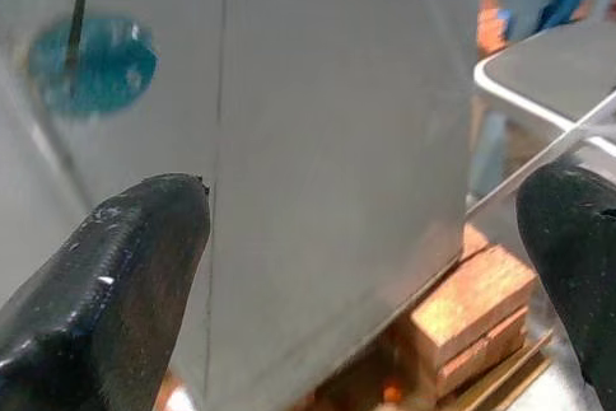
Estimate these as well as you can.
Teleop here, how wide is the wooden block at pixel (485, 289) so I can set the jaws?
[1] 9 centimeters [2] 5 centimeters [3] 2 centimeters
=> 1
How long is the wooden block at pixel (485, 289) in reality?
[1] 40 centimeters [2] 11 centimeters [3] 21 centimeters
=> 3
At what distance from the camera does the wooden block at pixel (485, 289) appear?
[1] 78 centimeters [2] 168 centimeters [3] 36 centimeters [4] 17 centimeters
=> 1
